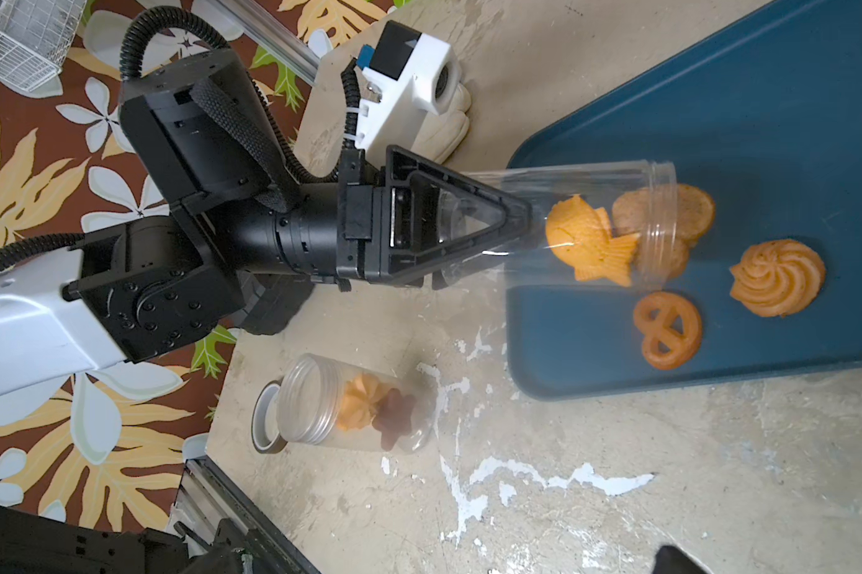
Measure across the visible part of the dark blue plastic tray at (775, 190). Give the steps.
Actual size ≈ 22.0 cm
Edge pixels: (756, 11), (795, 373)
Apparent size = √((795 − 756)² + (373 − 11)²) = 364 px
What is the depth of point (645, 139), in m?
0.309
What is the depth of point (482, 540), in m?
0.325
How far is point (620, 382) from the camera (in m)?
0.281
